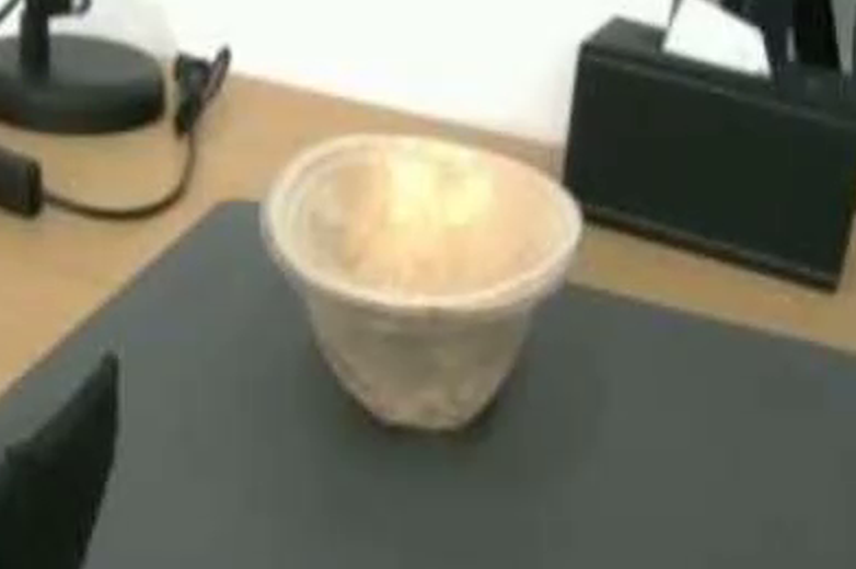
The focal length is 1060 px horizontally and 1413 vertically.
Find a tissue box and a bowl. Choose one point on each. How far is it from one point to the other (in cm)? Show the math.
Tissue box: pixel (701, 158), depth ≈ 72.4 cm
Bowl: pixel (423, 246), depth ≈ 57.7 cm
Difference in the image plane ≈ 19.7 cm
Depth difference = 72.4 - 57.7 = 14.7 cm
Total distance = √(difference in the image plane² + depth difference²) = √(19.7² + 14.7²) = 24.6 cm
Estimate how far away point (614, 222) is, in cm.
75.6
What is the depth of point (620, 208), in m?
0.752
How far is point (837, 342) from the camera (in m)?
0.656
